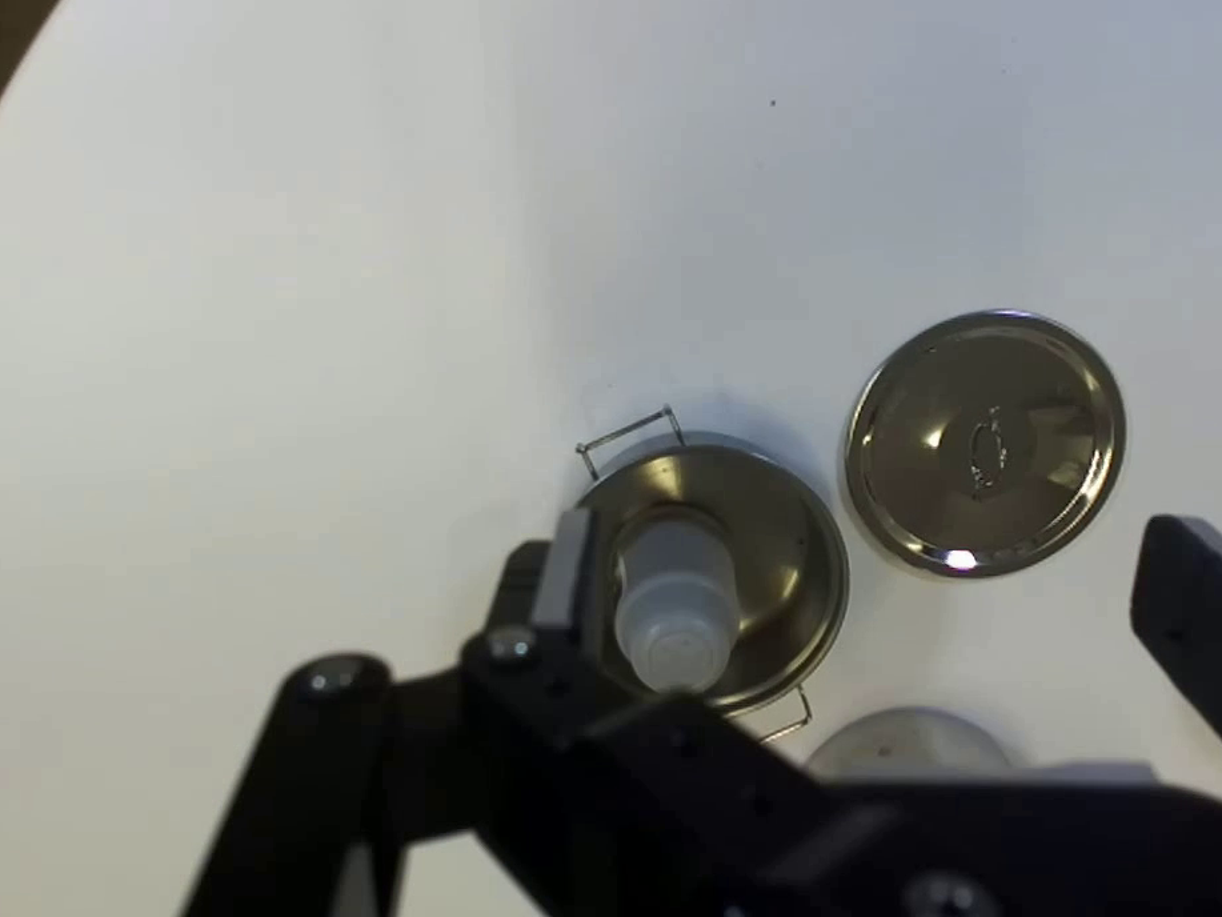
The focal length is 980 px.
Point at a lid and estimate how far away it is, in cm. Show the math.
Position in the image: (985, 435)
Endpoints: (865, 523), (1105, 364)
Span in pixels = √((1105 - 865)² + (523 - 364)²) = 288 px
Real span ≈ 9.8 cm
Depth = focal length × real span / span in pixels = 980 × 9.8 / 288 = 33.3 cm
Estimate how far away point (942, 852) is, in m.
0.076
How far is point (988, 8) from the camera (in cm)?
30.6
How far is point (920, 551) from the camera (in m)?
0.354
